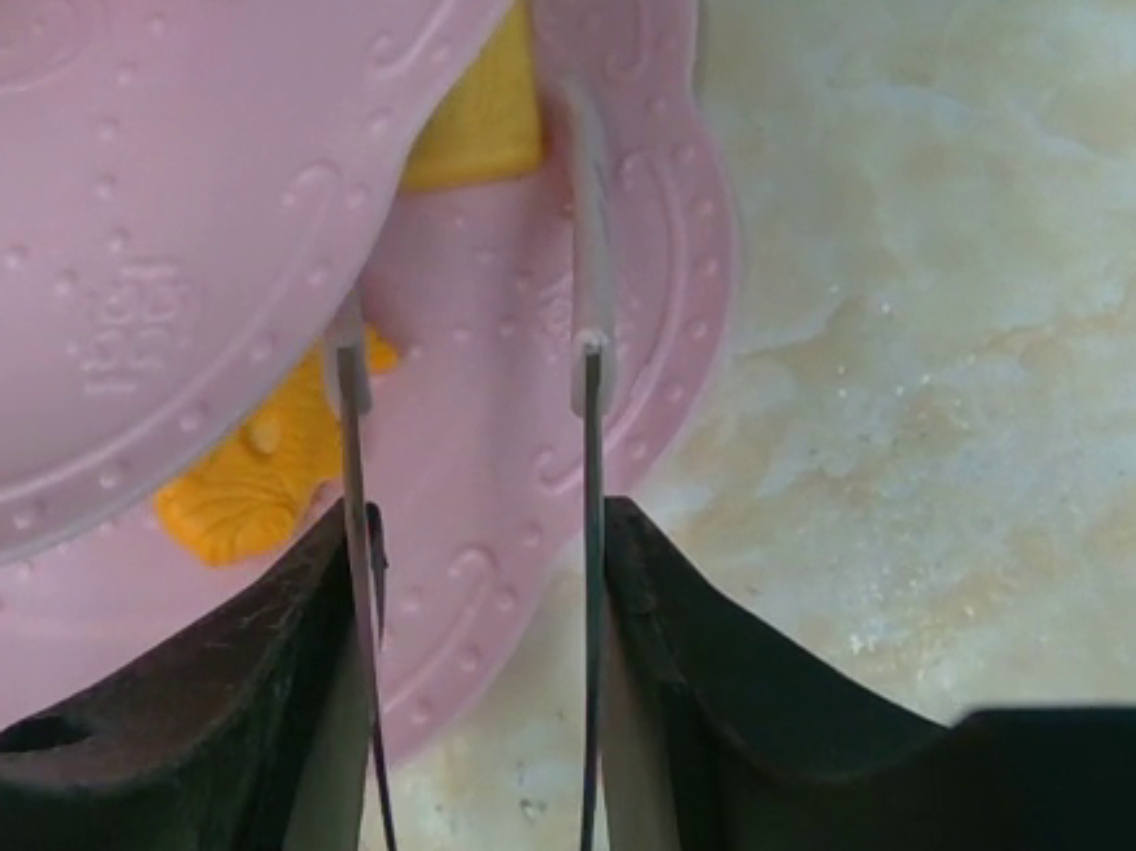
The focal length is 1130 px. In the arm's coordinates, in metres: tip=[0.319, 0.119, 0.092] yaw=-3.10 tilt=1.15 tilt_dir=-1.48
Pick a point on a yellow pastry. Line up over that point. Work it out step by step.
Yellow pastry: pixel (234, 502)
Where the gripper would land: (539, 563)
Offset right in the image ≈ -0.058 m
Offset up in the image ≈ 0.012 m
Image right, in the arm's axes = (cos(yaw), sin(yaw)) = (cos(-3.10), sin(-3.10)) = (-0.999, -0.042)
Image up, in the arm's axes = (-sin(yaw), cos(yaw)) = (0.042, -0.999)
Move = offset right × image right + offset up × image up = -0.058 × (-0.999, -0.042) + 0.012 × (0.042, -0.999) = (0.058, -0.010) m
New position = tip + move = (0.319, 0.119) + (0.058, -0.010) = (0.377, 0.109) m
Length of the move = √(0.058² + (-0.010)²) = 0.059 m
Lined up to begin with (within 0.02 m)? 0.059 ≥ 0.02, so no
